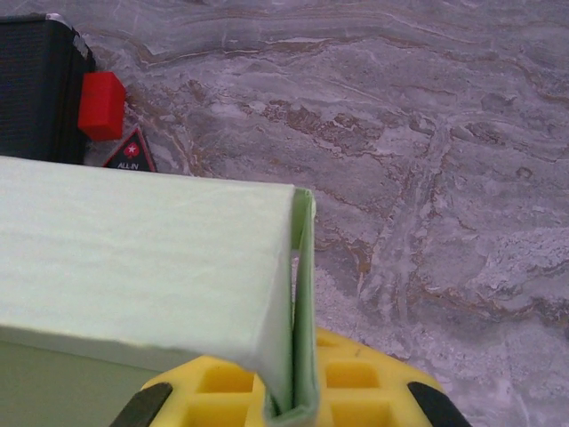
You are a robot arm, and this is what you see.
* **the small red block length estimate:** 2.7 inches.
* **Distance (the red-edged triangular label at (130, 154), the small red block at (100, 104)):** 2.1 inches.
